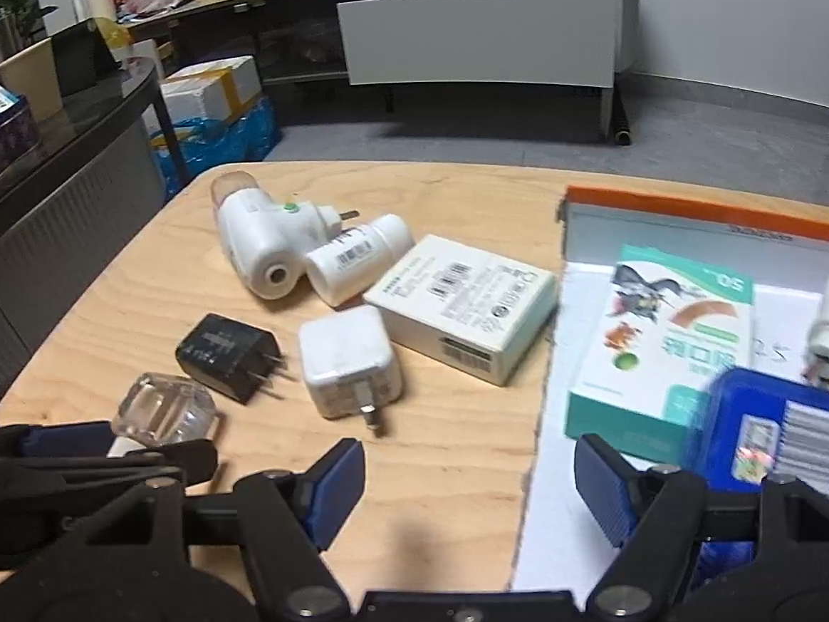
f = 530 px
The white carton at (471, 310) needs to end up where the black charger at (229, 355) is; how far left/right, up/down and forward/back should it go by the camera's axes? 11.5 cm to the left / 2.1 cm down / 0.7 cm back
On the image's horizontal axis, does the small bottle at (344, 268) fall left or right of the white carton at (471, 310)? left
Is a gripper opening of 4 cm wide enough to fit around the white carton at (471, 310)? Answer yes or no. no
